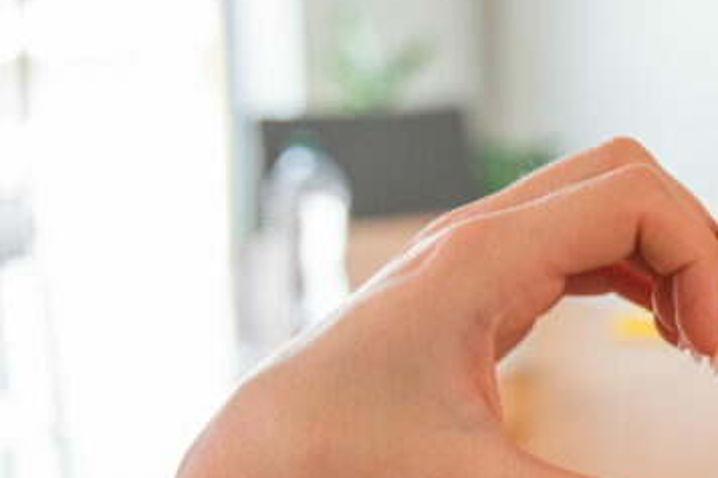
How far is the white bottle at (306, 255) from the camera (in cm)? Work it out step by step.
Opposite edges: (295, 145), (295, 336)
Physical span ≈ 19.2 cm
Span in the image = 336 − 145 = 191 px
Focal length ≈ 1540 px
Depth = focal length × physical span / span in the image = 1540 × 19.2 / 191 = 154.8 cm
